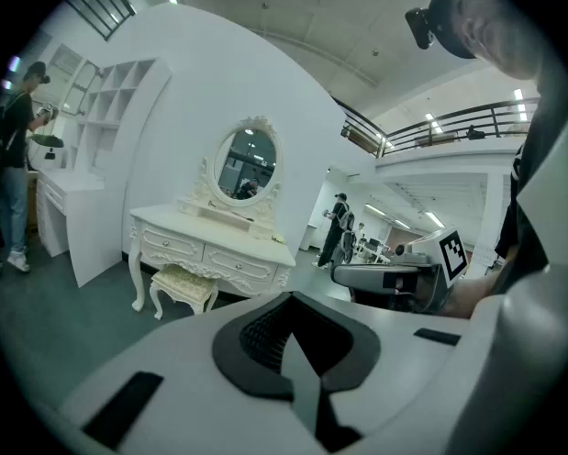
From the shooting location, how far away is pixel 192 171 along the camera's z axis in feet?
3.129

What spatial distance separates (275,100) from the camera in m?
0.943

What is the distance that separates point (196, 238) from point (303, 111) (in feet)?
4.248

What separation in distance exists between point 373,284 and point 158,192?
143.6cm

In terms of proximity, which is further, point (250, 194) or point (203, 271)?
point (250, 194)

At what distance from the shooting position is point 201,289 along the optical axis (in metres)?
0.737

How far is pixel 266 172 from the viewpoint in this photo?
43.82 inches

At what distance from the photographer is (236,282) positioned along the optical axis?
71.7 centimetres

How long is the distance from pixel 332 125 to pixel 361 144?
9.308ft

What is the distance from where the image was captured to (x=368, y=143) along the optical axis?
3028 mm

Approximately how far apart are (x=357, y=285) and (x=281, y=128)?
1262 millimetres

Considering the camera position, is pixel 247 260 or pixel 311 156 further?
pixel 311 156

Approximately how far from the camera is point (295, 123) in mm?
1028

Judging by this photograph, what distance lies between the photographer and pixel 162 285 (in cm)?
62.9

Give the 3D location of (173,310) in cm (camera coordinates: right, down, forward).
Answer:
(-89.0, 67.6, 86.4)

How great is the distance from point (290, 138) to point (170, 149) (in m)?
1.016

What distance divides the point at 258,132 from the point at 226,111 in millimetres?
335

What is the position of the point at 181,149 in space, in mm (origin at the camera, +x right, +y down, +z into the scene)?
(-837, -632, 890)

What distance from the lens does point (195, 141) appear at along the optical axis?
906mm

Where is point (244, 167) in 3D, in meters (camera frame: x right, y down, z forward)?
(-0.326, -0.495, 1.072)
